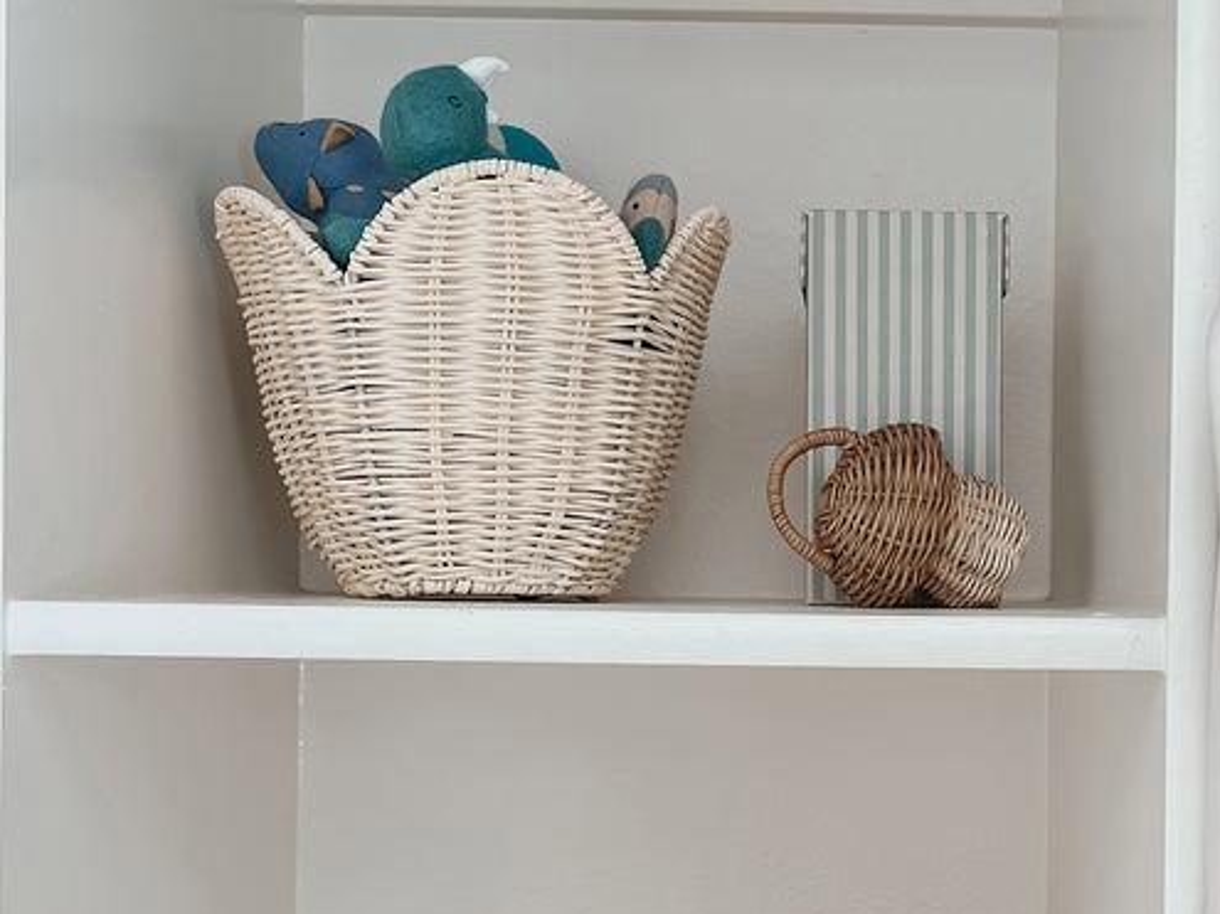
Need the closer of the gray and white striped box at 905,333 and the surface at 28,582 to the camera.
the surface at 28,582
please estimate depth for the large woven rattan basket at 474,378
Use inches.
50.7 in
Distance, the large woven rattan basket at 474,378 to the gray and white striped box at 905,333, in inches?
10.3 in
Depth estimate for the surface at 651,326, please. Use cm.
131.8 cm
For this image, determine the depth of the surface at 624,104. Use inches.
62.0 in
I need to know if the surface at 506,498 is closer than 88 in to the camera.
yes
